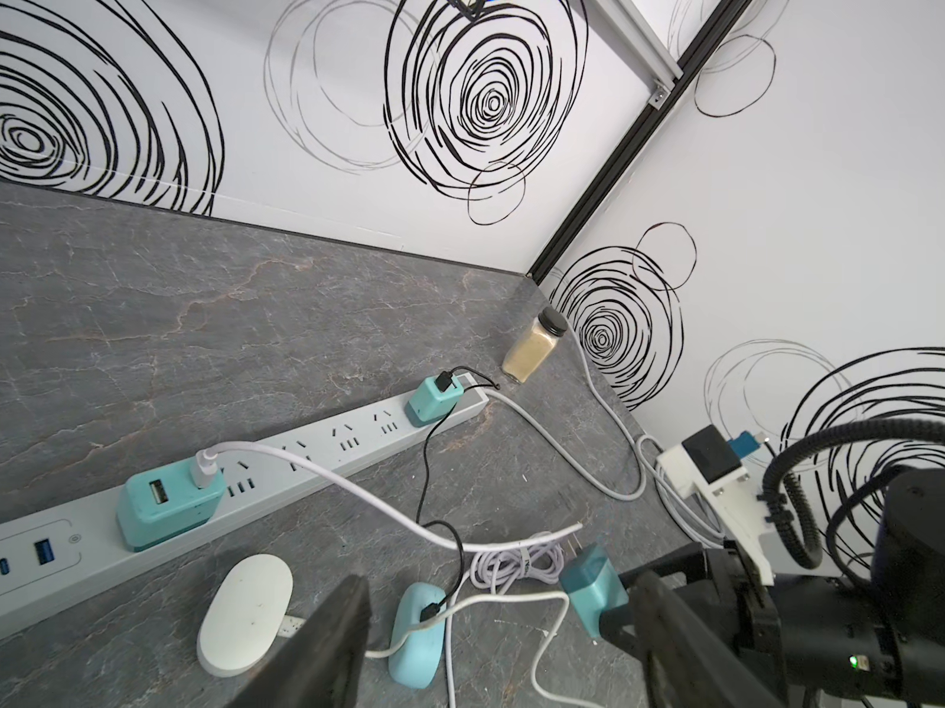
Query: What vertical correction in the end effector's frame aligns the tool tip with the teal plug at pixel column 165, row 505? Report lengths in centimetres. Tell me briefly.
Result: You'd move 6.6 centimeters down.
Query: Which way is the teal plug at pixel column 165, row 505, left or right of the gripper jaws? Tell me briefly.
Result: Confirmed: left.
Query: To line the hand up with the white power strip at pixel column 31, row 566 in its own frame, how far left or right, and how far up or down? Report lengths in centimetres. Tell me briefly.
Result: Move 23.1 centimeters left and 8.6 centimeters down.
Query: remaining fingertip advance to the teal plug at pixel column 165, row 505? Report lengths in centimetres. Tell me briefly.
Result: 8.7 centimeters in the pointing direction.
